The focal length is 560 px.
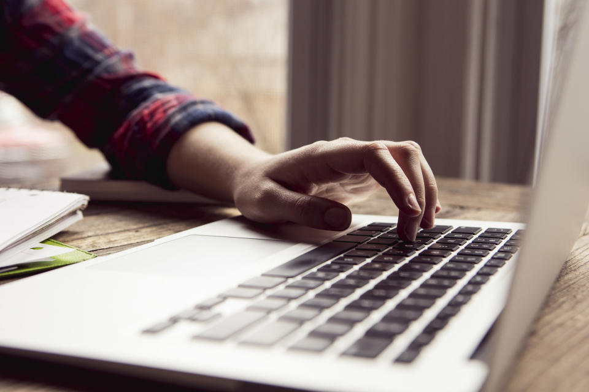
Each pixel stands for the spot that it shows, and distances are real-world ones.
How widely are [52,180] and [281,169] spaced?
0.58 metres

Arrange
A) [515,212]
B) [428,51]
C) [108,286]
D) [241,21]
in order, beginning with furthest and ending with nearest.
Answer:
[241,21] > [428,51] > [515,212] > [108,286]

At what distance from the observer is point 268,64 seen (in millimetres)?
1855

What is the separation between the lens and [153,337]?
0.94 ft

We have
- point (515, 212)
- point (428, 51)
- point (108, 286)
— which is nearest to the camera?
point (108, 286)

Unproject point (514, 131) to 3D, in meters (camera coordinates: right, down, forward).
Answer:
(0.54, -0.16, 1.39)

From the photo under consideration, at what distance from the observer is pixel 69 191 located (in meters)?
0.85

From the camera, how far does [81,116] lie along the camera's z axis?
0.95 meters

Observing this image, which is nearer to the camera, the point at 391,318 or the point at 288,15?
the point at 391,318

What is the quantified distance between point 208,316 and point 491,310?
157 mm

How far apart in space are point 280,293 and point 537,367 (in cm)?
15

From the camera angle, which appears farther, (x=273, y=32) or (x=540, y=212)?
(x=273, y=32)

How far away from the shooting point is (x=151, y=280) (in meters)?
0.39

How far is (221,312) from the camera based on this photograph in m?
0.31

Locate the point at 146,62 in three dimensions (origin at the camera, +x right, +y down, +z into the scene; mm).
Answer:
(-501, -456, 1910)

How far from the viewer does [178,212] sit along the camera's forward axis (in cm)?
79

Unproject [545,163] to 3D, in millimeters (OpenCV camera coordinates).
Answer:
(111, -14, 249)

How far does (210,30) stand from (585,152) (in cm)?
163

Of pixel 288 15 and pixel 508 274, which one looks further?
pixel 288 15

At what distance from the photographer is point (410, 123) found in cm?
159

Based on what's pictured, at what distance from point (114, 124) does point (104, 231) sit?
33 centimetres

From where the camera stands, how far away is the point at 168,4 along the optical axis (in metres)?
1.89

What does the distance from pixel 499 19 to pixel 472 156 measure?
35cm
